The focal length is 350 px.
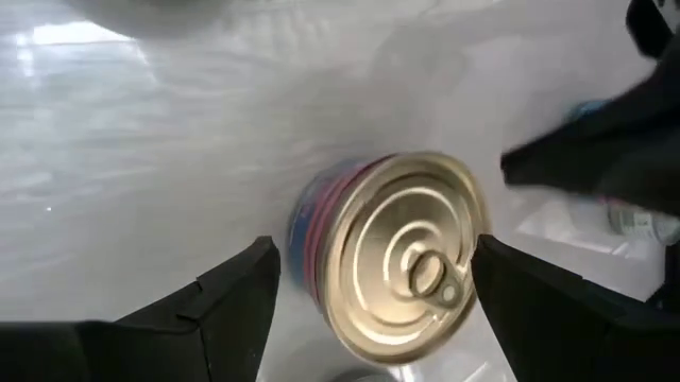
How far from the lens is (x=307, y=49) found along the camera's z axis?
0.148 m

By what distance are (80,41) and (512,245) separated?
0.847 ft

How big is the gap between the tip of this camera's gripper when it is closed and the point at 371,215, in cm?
1.8

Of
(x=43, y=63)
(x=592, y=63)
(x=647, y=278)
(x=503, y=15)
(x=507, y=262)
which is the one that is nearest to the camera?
(x=507, y=262)

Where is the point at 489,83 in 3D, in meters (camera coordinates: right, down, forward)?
(0.089, -0.067, 0.208)

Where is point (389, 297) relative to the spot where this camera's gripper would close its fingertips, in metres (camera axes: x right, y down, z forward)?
(0.008, 0.021, 0.023)

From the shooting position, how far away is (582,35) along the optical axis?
0.821ft

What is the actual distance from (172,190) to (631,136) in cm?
17.4

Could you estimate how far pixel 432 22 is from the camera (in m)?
0.180

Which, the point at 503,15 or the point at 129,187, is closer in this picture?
the point at 129,187

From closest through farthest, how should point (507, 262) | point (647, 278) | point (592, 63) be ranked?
1. point (507, 262)
2. point (592, 63)
3. point (647, 278)

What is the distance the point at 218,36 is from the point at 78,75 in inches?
1.90

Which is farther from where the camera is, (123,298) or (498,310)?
(123,298)

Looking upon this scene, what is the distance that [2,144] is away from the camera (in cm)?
10.4

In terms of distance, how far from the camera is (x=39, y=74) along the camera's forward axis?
0.348 ft

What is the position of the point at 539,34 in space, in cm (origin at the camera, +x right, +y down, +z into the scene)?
(13.0, -10.6, 22.5)

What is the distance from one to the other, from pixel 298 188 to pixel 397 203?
0.048 metres

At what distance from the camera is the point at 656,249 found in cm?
37.8

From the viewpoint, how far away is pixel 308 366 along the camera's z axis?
17.0 cm

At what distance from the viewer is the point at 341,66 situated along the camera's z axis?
157 mm

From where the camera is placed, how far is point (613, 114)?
5.21 inches

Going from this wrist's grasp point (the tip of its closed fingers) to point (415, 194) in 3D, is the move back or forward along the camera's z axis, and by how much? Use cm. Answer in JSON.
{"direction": "forward", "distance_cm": 2.3}

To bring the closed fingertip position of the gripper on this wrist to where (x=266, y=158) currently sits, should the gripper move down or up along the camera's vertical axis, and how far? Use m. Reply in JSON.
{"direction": "up", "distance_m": 0.034}

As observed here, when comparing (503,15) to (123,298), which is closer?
(123,298)

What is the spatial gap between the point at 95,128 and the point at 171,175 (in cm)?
2.8

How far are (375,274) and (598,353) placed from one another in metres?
0.077

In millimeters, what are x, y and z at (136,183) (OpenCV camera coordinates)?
(-74, -4, 123)
